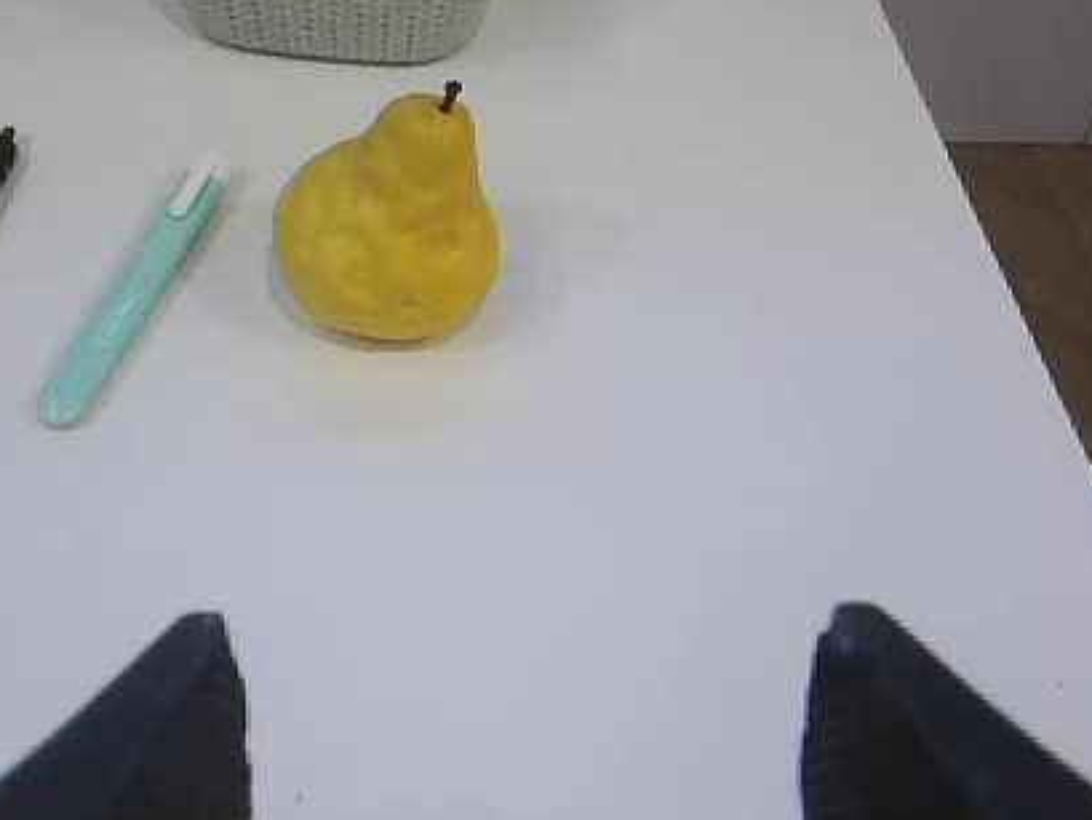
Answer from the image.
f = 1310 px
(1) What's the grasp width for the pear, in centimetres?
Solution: 7.0 cm
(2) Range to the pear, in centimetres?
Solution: 40.6 cm
